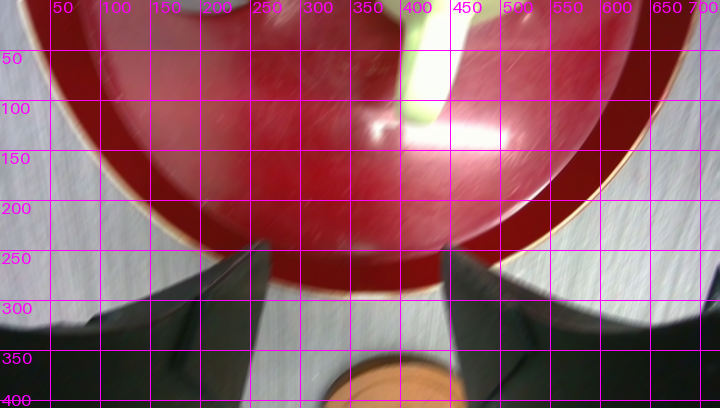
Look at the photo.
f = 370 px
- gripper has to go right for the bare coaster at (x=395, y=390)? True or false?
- true
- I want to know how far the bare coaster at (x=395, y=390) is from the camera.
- about 234 mm
